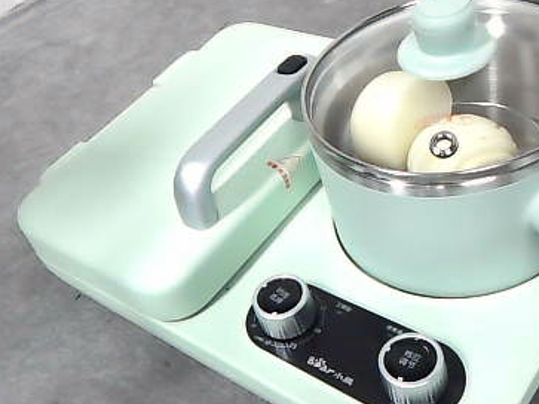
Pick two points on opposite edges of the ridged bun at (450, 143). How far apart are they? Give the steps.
Physical span ≈ 5.3 cm
Opposite edges: (411, 146), (512, 140)
Span in pixels = sqrt((512 - 411)^2 + (146 - 140)^2) = 101 px
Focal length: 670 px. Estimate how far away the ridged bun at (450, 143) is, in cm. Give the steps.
Depth = focal length * physical span / span in pixels = 670 * 5.3 / 101 = 35.2 cm
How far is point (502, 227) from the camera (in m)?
0.326
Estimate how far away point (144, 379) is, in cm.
45.3
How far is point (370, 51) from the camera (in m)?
0.384
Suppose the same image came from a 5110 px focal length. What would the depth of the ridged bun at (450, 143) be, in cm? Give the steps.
Depth = focal length * physical span / span in pixels = 5110 * 5.3 / 101 = 268.1 cm
